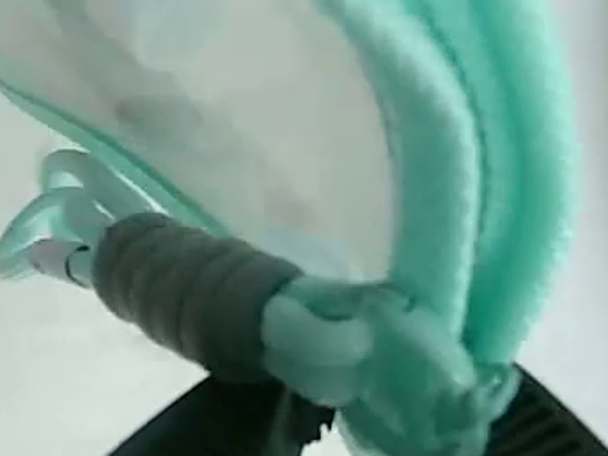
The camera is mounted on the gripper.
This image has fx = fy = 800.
Say whether point column 569, row 314 sits closer to the lens than point column 119, row 359 does. Format: JSON
Answer: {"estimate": false}
Farther one, point column 110, row 355 or point column 314, row 375? Format: JSON
Answer: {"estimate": "point column 110, row 355"}
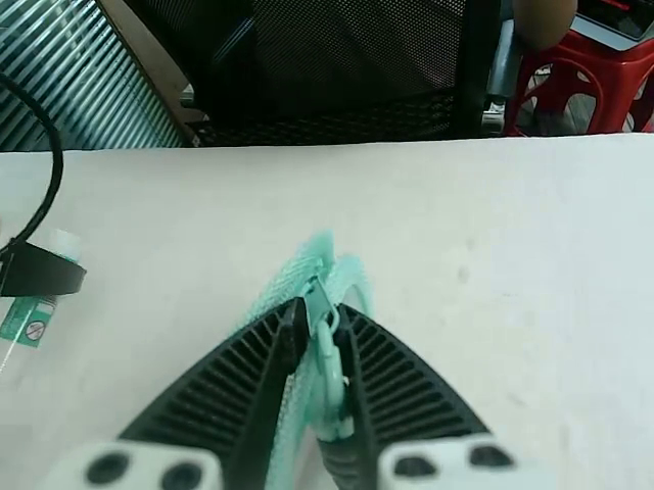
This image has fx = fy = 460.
Say whether point column 79, row 216 sits closer to the lens than point column 269, row 393 does. Format: JSON
Answer: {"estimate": false}
Farther one, point column 504, row 405 or point column 388, row 219? Format: JSON
Answer: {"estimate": "point column 388, row 219"}
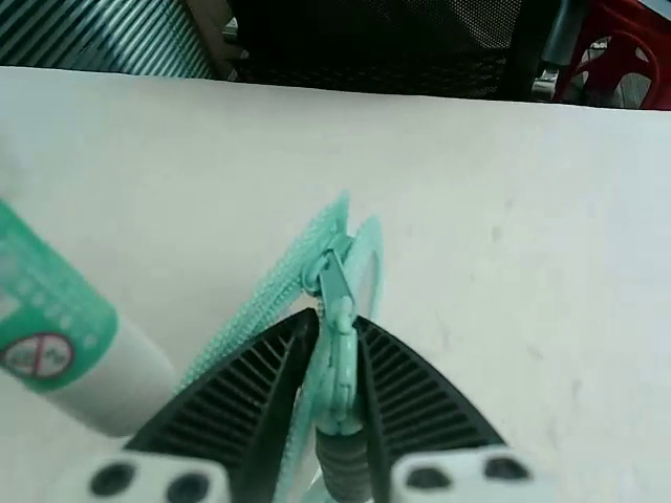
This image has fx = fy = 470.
Say whether point column 19, row 70 sits closer to the lens than point column 567, row 429 does. Format: JSON
Answer: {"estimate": false}
Farther one, point column 475, row 247 or point column 151, row 190? Format: JSON
Answer: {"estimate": "point column 151, row 190"}
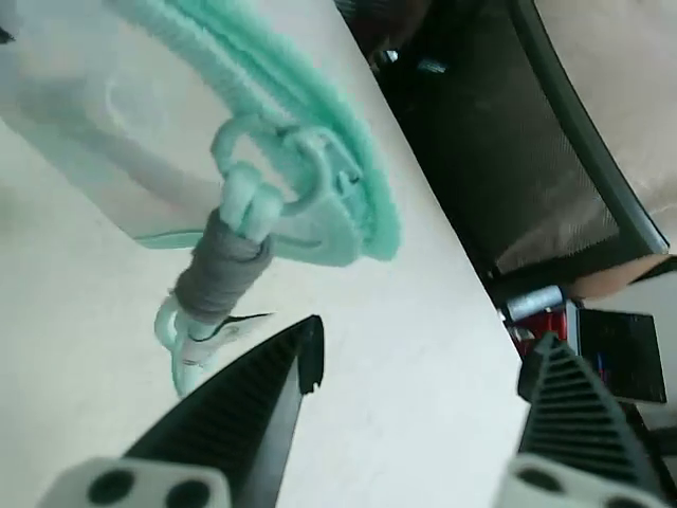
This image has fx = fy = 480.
Say whether point column 70, row 328 sits closer to the lens than point column 477, row 197 does. Format: JSON
Answer: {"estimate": true}
Farther one, point column 261, row 329 or point column 562, row 225? Format: JSON
Answer: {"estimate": "point column 562, row 225"}
